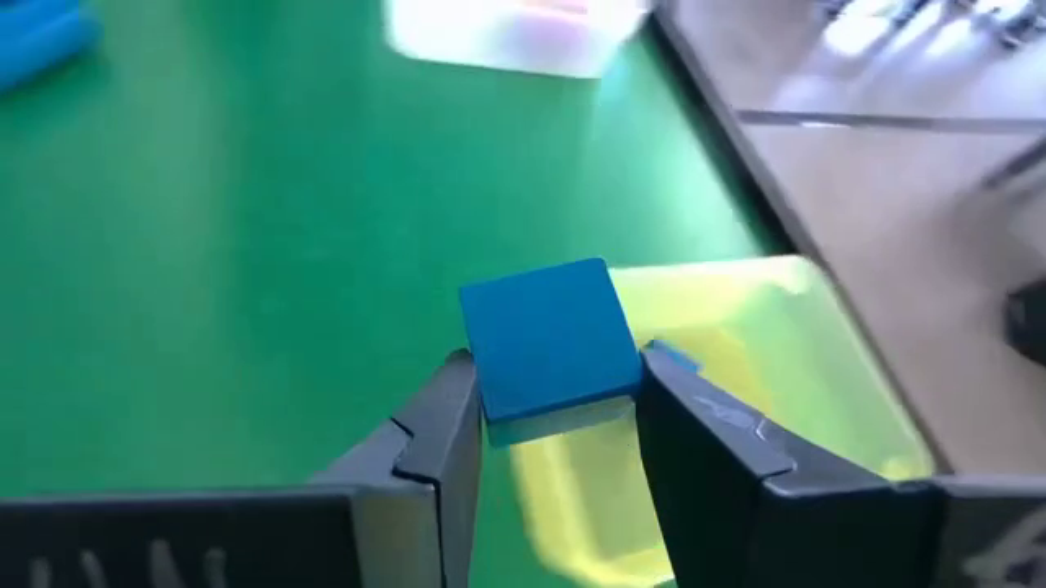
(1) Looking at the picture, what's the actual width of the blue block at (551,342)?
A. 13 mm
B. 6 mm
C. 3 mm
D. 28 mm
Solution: D. 28 mm
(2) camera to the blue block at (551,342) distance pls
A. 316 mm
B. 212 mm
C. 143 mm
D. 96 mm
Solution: D. 96 mm
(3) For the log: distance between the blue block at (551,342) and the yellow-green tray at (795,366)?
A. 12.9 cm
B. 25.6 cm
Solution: B. 25.6 cm
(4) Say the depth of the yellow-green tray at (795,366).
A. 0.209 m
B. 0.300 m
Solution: B. 0.300 m
